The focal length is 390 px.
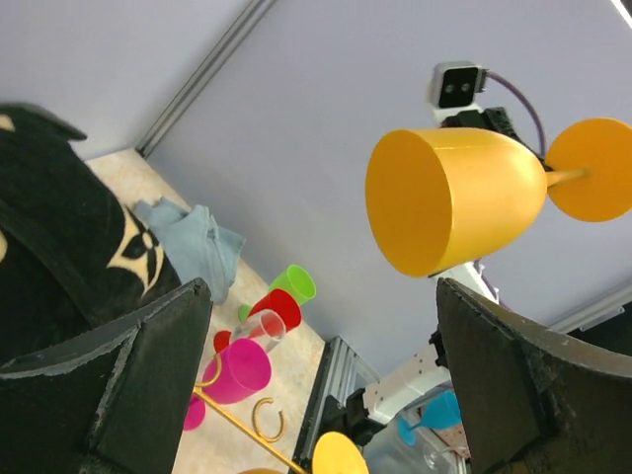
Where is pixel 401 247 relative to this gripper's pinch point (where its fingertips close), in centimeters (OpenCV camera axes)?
(4.5, -1.4, 7.2)

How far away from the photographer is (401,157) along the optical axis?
0.209 m

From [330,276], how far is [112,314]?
63.1 cm

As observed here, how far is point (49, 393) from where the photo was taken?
0.207 feet

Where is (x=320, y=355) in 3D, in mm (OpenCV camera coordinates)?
(-1, 305, 1002)

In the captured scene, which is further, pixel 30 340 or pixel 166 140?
pixel 166 140

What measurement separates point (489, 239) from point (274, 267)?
89.4cm

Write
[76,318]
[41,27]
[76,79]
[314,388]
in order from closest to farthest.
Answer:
1. [76,318]
2. [41,27]
3. [76,79]
4. [314,388]

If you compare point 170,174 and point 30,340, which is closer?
point 30,340

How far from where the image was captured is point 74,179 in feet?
1.587

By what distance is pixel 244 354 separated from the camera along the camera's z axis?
59.1 centimetres

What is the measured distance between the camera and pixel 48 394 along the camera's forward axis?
6.3 cm

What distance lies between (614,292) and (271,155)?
897 mm

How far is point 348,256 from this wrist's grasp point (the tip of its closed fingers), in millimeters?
871

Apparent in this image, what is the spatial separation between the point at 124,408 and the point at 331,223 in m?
0.910

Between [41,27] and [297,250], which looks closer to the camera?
[41,27]

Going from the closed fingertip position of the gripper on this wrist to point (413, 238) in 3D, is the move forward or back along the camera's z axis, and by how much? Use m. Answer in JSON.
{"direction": "forward", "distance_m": 0.062}

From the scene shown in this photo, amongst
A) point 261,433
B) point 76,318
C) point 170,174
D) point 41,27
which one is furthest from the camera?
point 170,174

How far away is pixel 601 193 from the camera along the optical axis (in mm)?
267

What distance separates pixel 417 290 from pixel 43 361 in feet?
3.285

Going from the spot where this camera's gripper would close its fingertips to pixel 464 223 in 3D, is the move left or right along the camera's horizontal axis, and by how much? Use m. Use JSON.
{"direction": "right", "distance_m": 0.069}

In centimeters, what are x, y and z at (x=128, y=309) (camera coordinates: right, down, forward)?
(-26.8, 10.0, 53.5)

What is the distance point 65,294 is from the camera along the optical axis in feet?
1.346

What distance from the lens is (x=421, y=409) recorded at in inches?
44.91

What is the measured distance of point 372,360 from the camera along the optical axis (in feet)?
3.719

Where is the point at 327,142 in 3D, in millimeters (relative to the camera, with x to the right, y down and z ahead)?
(15, -225, 914)

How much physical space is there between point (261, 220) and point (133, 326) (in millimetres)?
935
